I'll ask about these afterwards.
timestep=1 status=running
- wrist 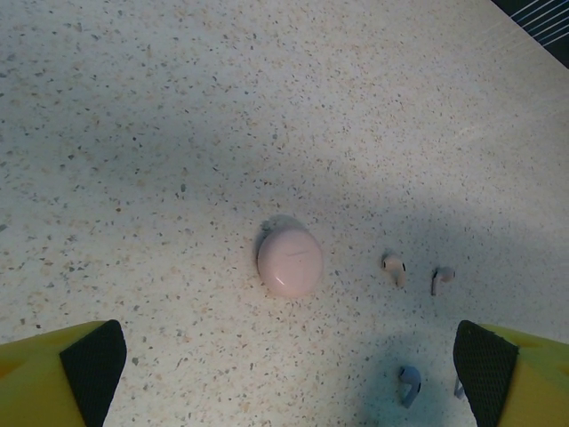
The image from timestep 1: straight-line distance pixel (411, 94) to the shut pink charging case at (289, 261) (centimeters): 26
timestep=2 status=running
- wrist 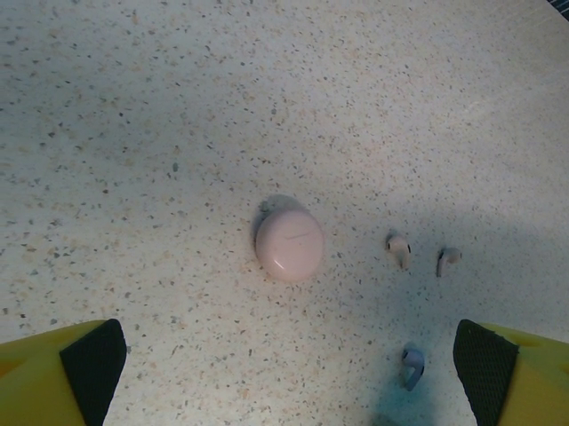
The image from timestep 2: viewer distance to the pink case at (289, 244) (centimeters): 22
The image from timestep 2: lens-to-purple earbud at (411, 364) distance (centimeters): 28
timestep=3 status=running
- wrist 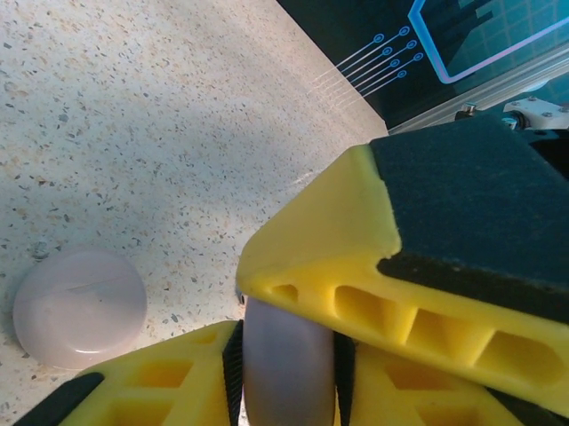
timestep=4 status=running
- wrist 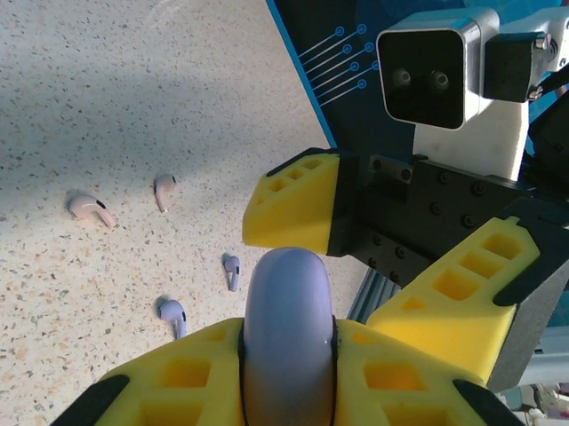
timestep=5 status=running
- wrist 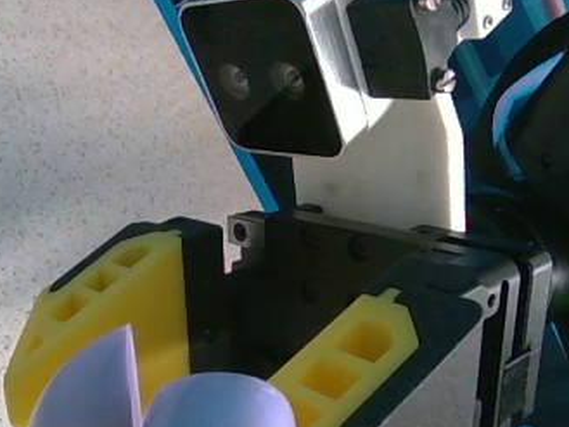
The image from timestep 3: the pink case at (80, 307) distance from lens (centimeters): 13
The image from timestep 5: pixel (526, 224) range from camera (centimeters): 22
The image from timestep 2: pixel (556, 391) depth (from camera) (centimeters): 6
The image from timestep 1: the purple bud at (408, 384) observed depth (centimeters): 30
